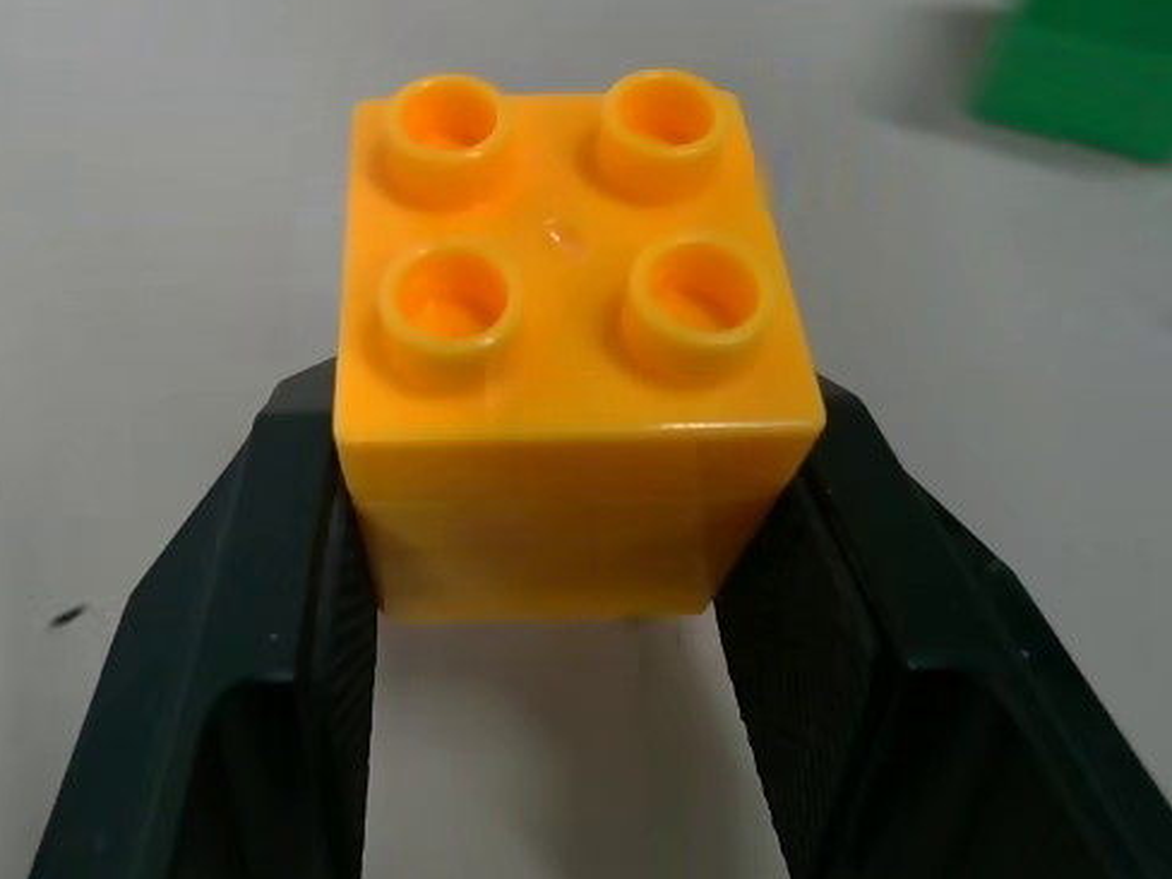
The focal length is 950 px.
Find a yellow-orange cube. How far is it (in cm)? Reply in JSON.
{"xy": [577, 397], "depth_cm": 6.6}
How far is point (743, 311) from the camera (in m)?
0.068
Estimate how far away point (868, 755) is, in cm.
6.2
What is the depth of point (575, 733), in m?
0.096
